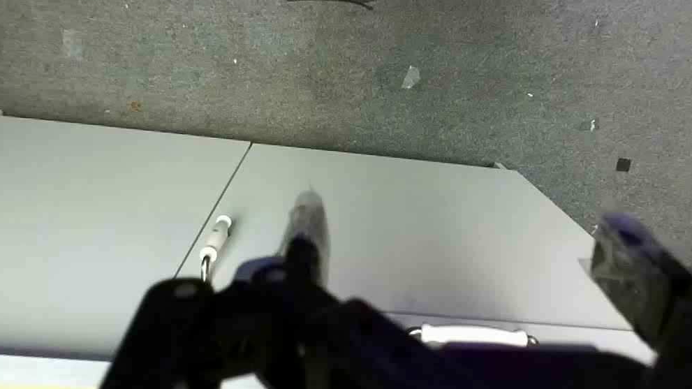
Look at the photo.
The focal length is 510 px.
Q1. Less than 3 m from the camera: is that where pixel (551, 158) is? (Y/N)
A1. Y

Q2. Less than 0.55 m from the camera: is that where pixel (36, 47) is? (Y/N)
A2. N

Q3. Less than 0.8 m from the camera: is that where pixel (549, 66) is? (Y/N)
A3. N

